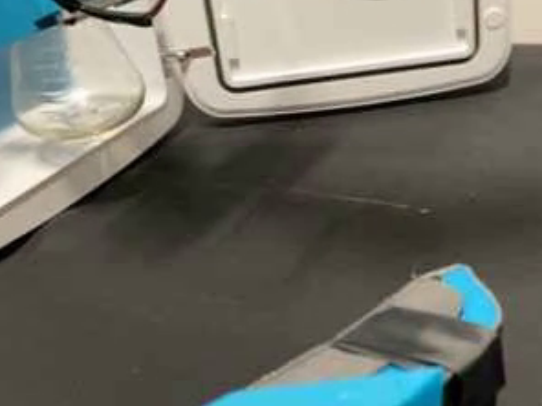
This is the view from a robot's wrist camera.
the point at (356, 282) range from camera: 41.7 cm
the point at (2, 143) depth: 61.7 cm
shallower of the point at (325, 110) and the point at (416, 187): the point at (416, 187)
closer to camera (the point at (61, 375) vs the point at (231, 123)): the point at (61, 375)
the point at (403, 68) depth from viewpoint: 65.1 cm
